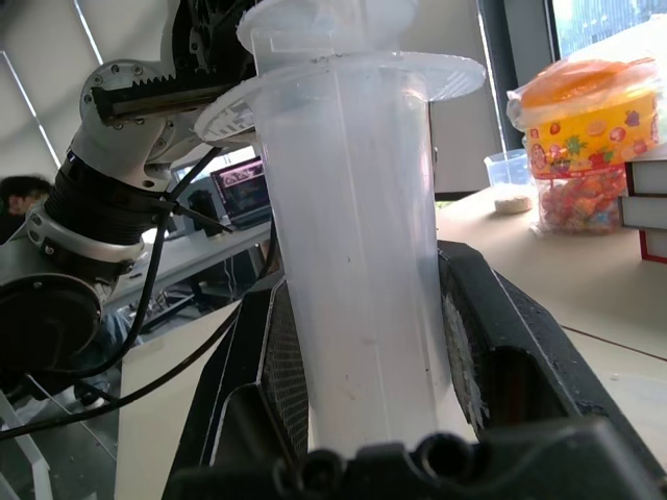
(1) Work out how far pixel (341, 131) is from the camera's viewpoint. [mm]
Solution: 72 mm
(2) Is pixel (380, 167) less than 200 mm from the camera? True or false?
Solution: True
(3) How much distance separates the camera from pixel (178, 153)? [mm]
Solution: 235 mm
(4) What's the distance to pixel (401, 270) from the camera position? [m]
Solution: 0.078 m
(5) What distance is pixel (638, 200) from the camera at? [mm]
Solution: 391 mm
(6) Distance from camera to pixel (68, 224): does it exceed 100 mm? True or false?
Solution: True
